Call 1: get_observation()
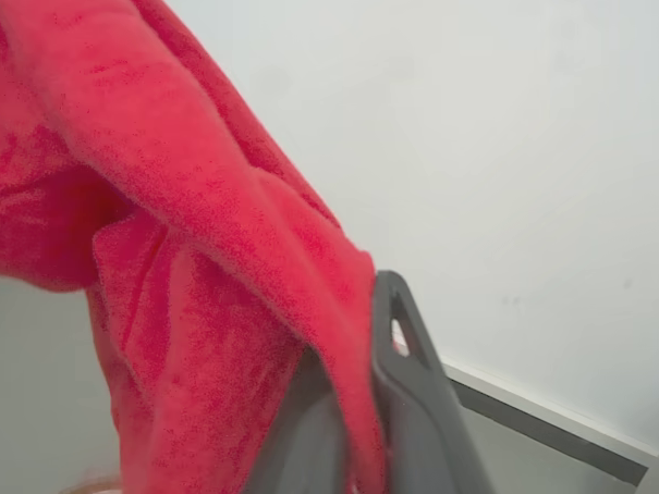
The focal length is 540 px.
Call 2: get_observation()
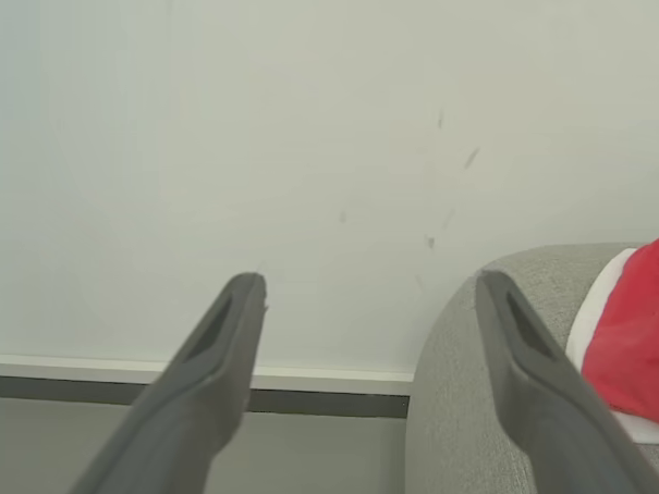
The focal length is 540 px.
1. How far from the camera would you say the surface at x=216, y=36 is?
18.4 inches.
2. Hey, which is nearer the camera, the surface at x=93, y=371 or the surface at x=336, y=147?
The surface at x=336, y=147.
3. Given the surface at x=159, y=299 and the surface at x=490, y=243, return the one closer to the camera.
The surface at x=490, y=243.
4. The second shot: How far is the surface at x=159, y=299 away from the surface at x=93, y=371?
5.5 inches.
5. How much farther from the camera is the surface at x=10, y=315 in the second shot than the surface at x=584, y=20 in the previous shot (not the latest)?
6.5 inches.
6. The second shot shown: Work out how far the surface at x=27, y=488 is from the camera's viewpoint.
22.9 inches.
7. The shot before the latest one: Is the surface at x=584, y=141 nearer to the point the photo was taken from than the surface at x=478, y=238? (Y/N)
Y.
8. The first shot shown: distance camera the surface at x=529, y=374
25.6 inches.
